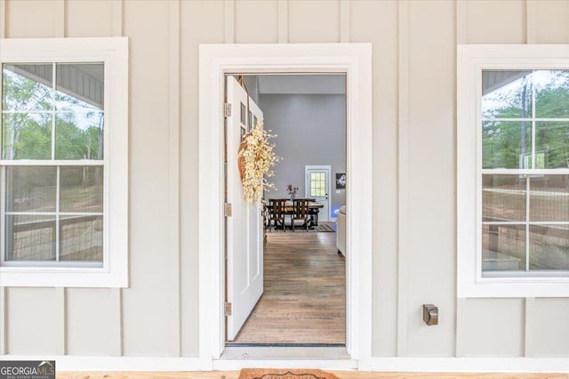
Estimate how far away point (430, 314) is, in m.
1.996
